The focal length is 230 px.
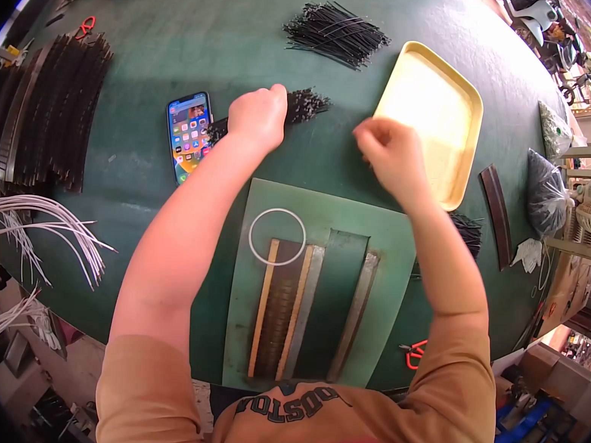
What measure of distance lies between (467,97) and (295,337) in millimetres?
601

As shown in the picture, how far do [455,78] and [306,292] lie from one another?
1.721 ft

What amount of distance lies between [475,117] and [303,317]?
20.94 inches

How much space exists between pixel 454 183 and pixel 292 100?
33.6cm

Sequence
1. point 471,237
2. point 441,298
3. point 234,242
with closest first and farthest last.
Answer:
point 441,298, point 234,242, point 471,237

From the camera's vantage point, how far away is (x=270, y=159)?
340mm

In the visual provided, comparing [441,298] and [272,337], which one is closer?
[441,298]

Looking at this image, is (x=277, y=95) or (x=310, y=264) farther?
(x=310, y=264)

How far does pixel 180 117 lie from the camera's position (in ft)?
0.992

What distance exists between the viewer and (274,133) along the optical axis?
0.269 meters

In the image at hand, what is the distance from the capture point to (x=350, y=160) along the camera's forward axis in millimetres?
352

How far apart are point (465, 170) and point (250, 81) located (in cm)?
42.5

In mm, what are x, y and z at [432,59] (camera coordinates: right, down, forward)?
(275, -328, 322)

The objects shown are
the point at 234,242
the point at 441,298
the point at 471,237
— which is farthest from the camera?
the point at 471,237

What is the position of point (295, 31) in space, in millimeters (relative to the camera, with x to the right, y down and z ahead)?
(-2, -328, 303)

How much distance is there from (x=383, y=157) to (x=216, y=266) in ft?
0.912

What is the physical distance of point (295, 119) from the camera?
301mm

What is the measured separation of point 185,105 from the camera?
11.83 inches

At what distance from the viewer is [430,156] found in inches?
14.05

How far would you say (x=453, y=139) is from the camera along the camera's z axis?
36.0 centimetres

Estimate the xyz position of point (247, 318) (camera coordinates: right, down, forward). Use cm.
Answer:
(-7.9, 15.6, 34.9)

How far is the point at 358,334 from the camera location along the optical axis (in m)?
0.376

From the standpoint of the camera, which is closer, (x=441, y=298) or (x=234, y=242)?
(x=441, y=298)
